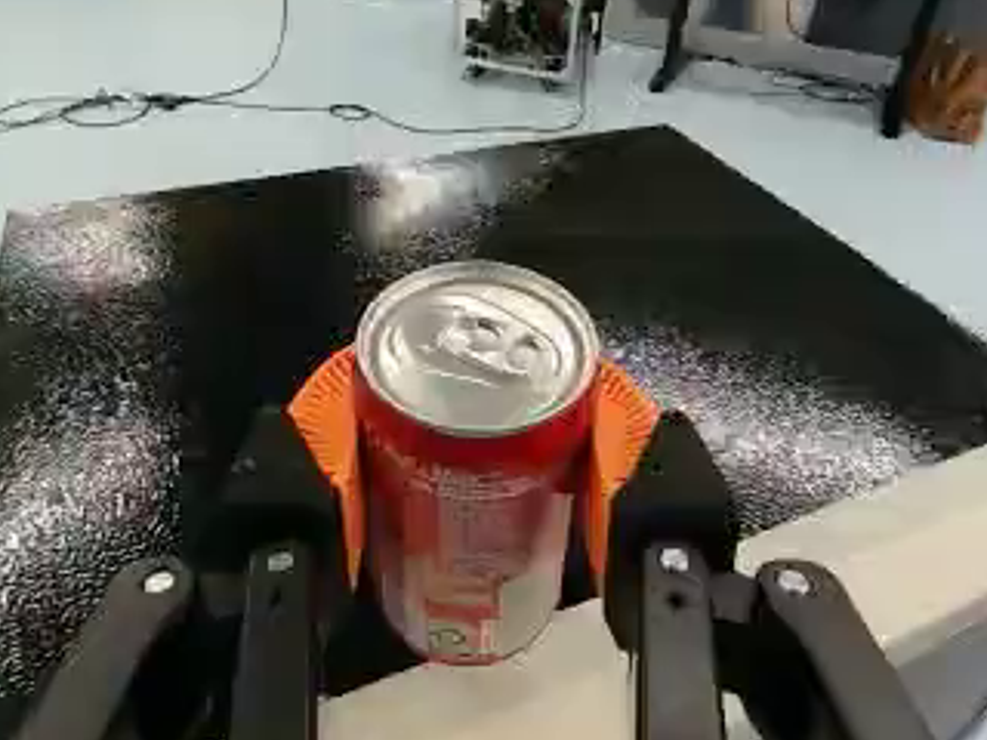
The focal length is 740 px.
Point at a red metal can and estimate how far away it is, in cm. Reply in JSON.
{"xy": [476, 353], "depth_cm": 17.5}
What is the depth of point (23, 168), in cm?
209.5
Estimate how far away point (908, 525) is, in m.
0.283
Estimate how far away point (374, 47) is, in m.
3.247
